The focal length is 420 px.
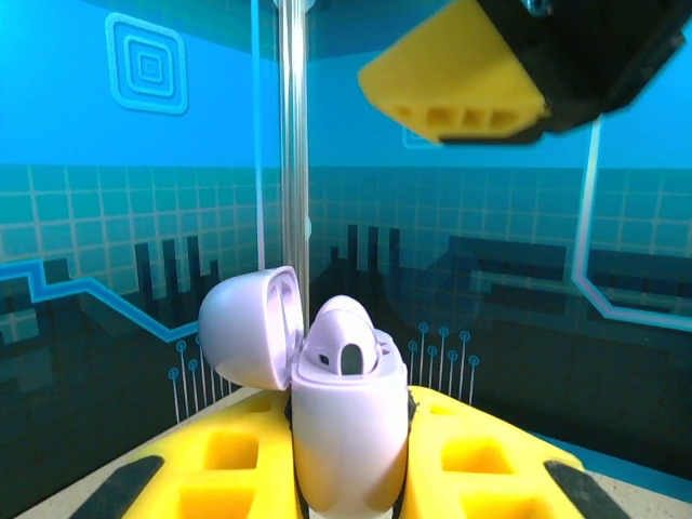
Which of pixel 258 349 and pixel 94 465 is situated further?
pixel 94 465

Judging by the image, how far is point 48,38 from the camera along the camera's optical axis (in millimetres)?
468

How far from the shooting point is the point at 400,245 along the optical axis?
0.738m

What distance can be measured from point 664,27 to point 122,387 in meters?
0.663

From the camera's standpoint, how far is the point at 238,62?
0.695m

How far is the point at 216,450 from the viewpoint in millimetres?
69

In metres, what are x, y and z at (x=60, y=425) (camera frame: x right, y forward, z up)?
(-0.357, 0.519, -0.208)

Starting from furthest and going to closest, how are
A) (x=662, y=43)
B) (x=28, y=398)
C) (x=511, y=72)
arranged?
(x=28, y=398) → (x=511, y=72) → (x=662, y=43)

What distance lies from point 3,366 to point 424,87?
548 mm

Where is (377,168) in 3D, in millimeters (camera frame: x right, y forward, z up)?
(56, 736, 158)

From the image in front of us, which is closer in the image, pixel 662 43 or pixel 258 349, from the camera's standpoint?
pixel 258 349

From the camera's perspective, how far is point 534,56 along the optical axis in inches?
5.81

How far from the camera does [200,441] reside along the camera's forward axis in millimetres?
66

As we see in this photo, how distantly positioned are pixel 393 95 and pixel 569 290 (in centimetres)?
56.3

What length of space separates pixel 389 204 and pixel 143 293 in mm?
416

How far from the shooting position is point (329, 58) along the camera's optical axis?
750 mm

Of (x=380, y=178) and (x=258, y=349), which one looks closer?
(x=258, y=349)

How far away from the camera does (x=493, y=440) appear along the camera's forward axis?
6.7cm

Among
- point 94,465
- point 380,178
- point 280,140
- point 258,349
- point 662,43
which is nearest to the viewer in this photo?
point 258,349

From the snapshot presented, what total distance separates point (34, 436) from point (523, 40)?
0.627 meters

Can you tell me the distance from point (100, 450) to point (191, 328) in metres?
0.204

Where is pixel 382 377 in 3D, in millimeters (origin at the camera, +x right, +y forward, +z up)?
(6, 66, -19)

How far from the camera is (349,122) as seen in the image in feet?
2.458
